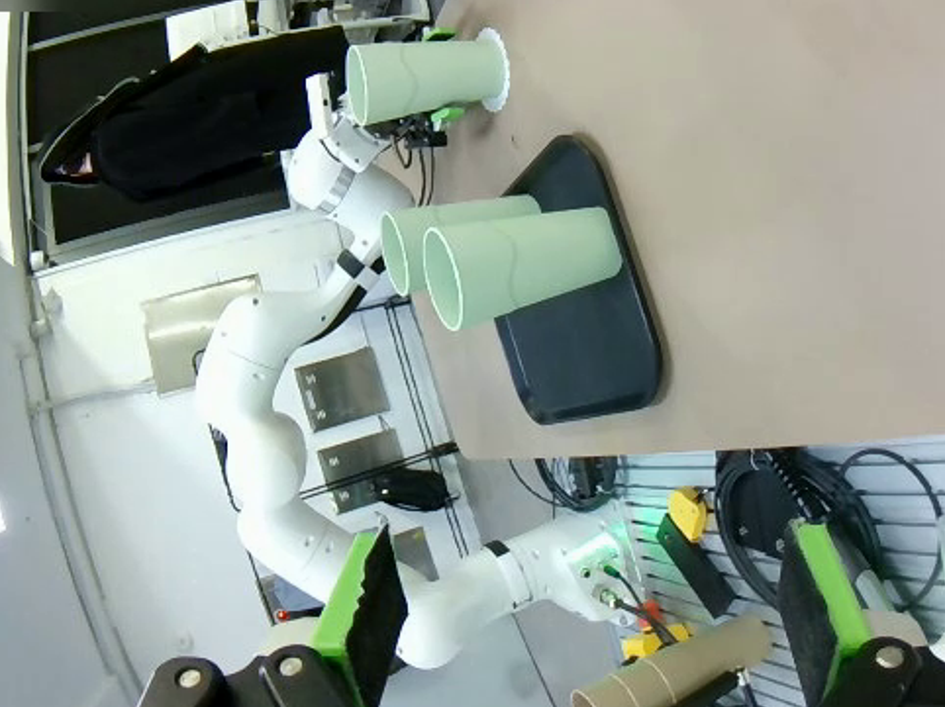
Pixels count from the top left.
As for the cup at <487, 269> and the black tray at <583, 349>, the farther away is the black tray.
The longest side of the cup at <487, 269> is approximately seven inches.
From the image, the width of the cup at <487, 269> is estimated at three inches.
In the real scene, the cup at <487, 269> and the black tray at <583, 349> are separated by eight inches, point to point.
